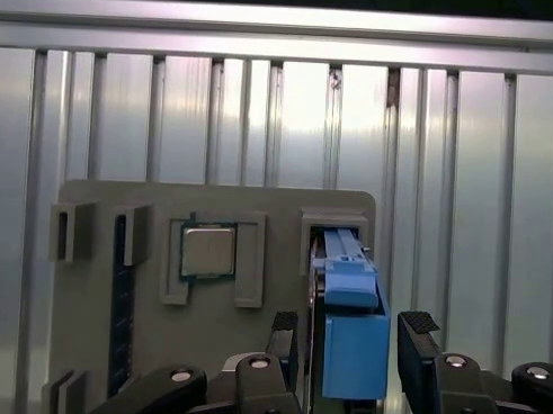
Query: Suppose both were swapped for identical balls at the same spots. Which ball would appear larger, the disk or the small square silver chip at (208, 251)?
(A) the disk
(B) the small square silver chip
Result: A
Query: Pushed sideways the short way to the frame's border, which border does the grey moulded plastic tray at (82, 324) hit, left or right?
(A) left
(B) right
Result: A
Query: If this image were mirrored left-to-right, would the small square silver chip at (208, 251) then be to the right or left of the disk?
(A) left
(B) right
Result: B
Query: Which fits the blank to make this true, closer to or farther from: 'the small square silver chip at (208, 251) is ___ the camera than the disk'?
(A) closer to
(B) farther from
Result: B
